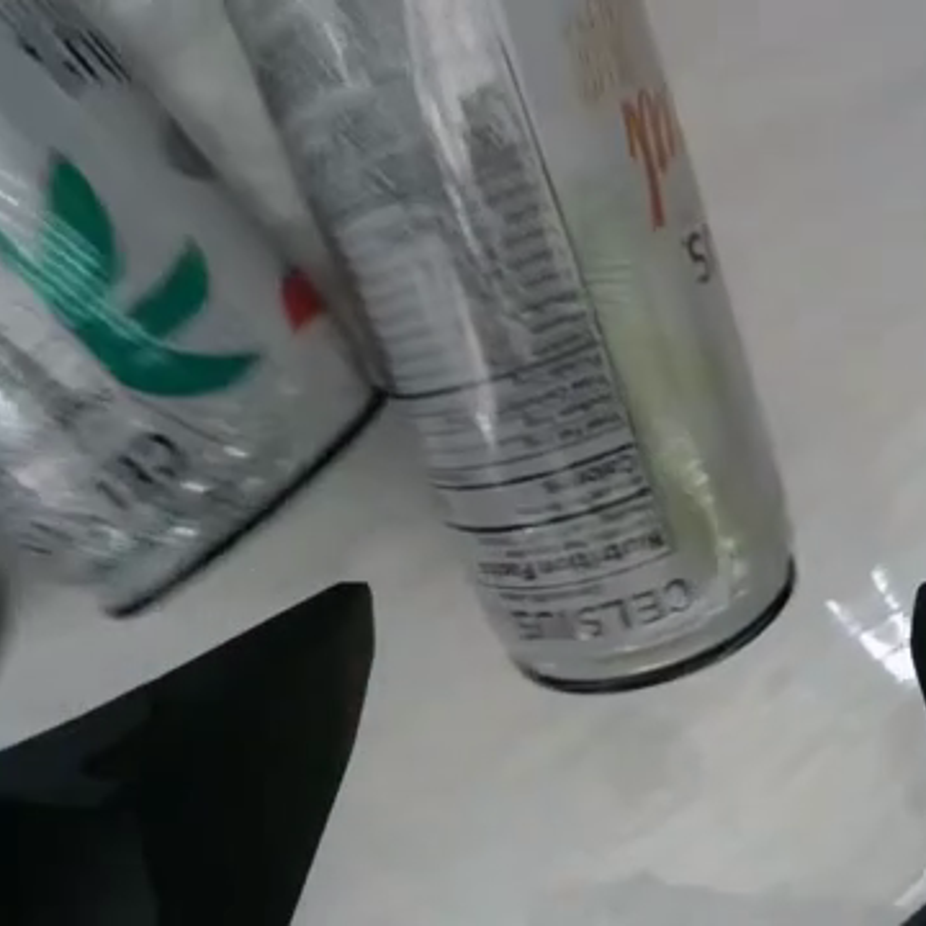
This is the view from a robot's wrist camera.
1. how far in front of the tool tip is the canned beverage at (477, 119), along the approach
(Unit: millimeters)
9 mm
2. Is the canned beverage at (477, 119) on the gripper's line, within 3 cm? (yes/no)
No
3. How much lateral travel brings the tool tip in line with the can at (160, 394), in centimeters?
5.9 cm to the left
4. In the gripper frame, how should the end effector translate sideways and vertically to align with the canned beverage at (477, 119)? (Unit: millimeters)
20 mm to the left, 61 mm up
